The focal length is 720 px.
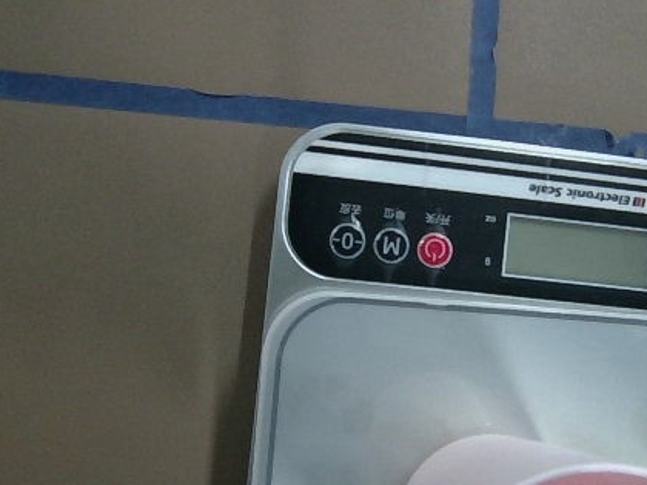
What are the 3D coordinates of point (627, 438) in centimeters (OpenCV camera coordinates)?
(10.9, 7.0, 24.8)

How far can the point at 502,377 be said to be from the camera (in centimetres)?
24.5

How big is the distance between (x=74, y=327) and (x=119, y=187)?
54 millimetres

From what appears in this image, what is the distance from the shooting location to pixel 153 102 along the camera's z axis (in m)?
0.276

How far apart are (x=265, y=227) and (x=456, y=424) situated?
10.2 centimetres

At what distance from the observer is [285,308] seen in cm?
25.1

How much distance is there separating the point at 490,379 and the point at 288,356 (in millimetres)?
71

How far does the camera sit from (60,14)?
0.278 meters

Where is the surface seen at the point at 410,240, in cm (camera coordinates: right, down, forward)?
(3.1, -0.1, 25.2)

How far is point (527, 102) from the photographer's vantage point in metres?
0.286

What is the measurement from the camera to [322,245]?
25.2 centimetres

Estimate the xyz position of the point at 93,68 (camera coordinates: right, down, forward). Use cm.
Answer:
(-8.6, -6.5, 27.7)

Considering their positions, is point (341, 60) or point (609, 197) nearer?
point (609, 197)

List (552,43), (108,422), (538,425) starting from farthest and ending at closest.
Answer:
(552,43)
(108,422)
(538,425)

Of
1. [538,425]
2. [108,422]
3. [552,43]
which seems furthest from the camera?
[552,43]

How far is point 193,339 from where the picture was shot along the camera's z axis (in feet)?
0.891

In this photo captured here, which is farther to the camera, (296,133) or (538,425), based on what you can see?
(296,133)

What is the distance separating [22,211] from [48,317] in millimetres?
40

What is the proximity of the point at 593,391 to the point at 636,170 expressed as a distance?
0.084 metres

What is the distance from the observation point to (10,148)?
273 mm

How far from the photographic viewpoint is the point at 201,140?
0.909 ft
